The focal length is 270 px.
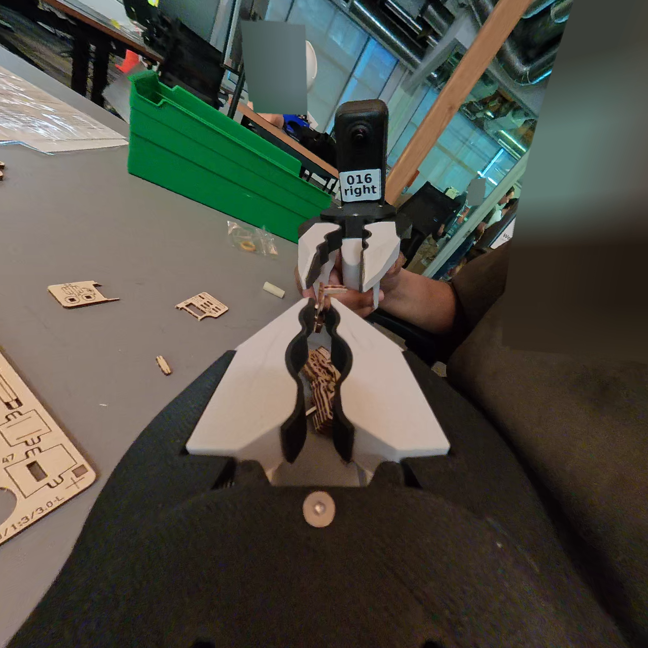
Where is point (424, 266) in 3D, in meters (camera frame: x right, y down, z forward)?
(1.536, -0.883, 4.172)

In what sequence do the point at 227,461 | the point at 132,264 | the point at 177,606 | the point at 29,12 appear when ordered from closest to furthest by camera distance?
the point at 177,606 → the point at 227,461 → the point at 132,264 → the point at 29,12

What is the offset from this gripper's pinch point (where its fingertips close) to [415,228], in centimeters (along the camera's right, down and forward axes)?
(75.0, -76.9, 207.3)

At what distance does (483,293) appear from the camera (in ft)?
1.219

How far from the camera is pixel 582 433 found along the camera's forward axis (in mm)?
176

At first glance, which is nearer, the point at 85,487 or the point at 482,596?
the point at 482,596

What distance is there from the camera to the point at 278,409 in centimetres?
7.4

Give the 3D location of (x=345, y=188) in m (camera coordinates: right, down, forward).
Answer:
(0.021, -0.135, 0.271)

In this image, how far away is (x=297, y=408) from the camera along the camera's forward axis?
2.94 inches

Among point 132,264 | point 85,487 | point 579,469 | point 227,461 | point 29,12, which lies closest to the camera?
point 227,461

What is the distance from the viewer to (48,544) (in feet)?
0.338

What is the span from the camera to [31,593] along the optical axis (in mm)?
93

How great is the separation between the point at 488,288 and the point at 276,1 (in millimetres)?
7000

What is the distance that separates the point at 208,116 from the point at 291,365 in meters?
0.587

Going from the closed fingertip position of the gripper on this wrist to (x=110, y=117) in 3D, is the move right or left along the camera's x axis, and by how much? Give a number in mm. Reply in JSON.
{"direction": "left", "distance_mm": 373}

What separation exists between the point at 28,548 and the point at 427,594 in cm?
14.4

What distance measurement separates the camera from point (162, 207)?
13.32 inches

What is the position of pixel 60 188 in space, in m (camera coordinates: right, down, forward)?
(-0.253, -0.130, 0.261)

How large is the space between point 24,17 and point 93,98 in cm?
282.0

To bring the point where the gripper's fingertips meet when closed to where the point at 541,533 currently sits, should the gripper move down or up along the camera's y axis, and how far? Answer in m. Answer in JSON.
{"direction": "down", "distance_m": 0.053}

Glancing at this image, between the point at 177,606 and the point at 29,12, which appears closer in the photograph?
the point at 177,606

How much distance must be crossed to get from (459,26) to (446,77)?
143.4 cm

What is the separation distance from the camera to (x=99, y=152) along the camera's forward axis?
14.11 inches

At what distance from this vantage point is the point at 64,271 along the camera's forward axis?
196mm

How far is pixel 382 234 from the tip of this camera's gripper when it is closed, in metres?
0.085

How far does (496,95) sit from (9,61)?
18.090ft

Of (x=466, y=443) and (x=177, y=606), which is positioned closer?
(x=177, y=606)
